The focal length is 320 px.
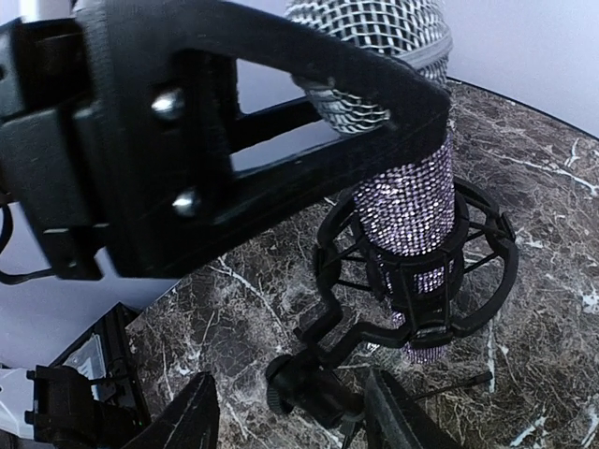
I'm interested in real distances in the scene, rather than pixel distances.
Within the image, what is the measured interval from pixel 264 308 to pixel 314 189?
31.4cm

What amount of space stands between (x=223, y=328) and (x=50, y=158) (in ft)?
1.16

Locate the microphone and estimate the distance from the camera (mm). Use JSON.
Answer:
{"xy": [407, 201], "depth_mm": 102}

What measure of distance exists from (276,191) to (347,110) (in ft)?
0.09

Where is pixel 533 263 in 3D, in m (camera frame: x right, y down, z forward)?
(0.255, 0.040, 0.269)

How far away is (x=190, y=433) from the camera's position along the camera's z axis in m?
0.07

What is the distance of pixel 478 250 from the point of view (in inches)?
12.04

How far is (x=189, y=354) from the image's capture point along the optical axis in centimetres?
36.4

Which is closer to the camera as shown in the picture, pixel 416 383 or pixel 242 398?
pixel 416 383

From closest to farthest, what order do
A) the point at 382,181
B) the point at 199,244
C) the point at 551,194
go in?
the point at 199,244 < the point at 382,181 < the point at 551,194

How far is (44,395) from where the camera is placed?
21.6 cm

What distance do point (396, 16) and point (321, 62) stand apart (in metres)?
0.03

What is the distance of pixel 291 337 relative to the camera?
33.3 centimetres

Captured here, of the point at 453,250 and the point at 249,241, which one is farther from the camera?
the point at 249,241

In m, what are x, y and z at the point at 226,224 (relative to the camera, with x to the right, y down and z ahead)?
(-0.014, 0.000, 0.071)

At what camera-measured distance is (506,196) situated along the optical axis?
0.33 metres

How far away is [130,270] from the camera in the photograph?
70 mm

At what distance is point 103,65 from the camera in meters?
0.04
